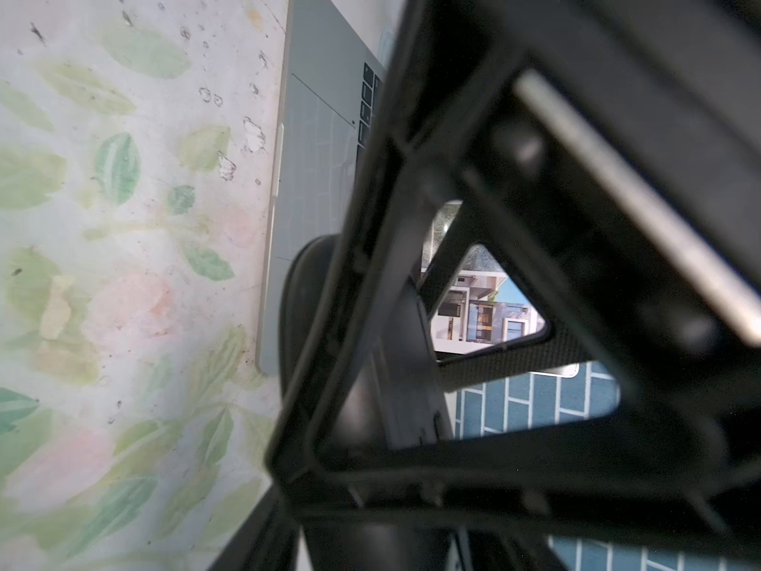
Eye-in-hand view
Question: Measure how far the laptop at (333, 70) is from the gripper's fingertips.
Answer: That's about 32.4 cm.

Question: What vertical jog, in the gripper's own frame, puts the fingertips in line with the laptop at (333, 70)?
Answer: It's 13.0 cm up in the gripper's frame.

